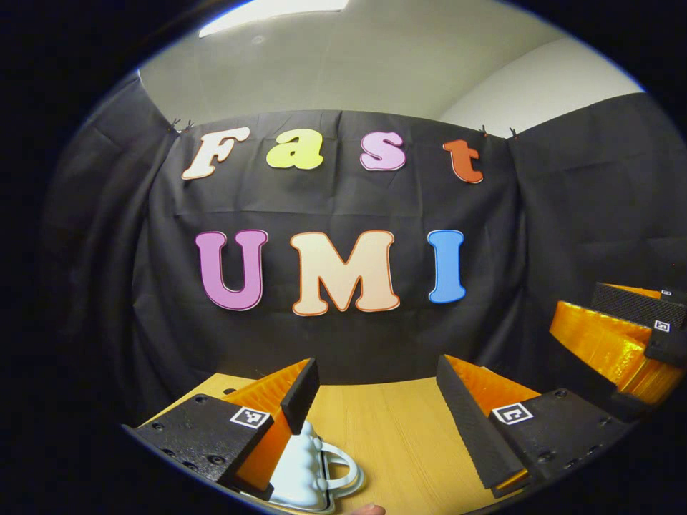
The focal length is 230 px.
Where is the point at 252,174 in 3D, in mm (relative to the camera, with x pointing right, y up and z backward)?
(-341, 337, -741)

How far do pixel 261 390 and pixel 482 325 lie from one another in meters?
0.89

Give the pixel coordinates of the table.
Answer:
(391, 437)

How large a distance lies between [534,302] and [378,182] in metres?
0.87

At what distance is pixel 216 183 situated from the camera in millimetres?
736

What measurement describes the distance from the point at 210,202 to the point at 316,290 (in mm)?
541

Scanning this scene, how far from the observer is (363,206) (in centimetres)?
74.3

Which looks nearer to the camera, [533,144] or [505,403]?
[505,403]

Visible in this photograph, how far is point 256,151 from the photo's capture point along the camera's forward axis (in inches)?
29.52

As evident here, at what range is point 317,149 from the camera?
0.77 meters

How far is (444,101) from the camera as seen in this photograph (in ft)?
7.03

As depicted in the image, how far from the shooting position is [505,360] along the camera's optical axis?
2.451 ft

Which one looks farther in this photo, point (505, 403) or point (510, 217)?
point (510, 217)

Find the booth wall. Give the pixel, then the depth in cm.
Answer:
[349,335], 70.8 cm

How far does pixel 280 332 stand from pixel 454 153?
1022 millimetres

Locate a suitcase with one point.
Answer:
[309,469]

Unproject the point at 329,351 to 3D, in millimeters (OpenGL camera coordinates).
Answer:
(-55, -355, -707)

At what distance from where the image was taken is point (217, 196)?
0.73 m

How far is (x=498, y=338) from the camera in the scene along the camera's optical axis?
2.359 feet
